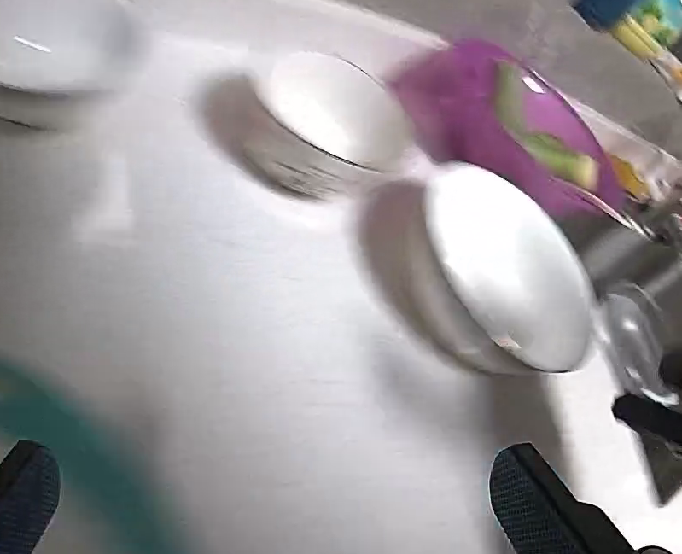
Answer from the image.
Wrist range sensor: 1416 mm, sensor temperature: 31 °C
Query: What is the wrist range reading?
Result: The wrist range sensor reads 1416 mm.
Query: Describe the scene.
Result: Several white bowls sit on a pale, shiny surface, with a purple container holding something green behind them. A blurry teal curved shape is at the lower left, and dark gripper fingers show at the bottom edge. The image is tilted and somewhat blurred.
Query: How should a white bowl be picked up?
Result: Grip it gently by the rim and keep it level, since it may be breakable.
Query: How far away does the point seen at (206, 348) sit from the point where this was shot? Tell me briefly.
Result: Maybe 236 mm.
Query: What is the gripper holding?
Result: Nothing, as far as can be seen.
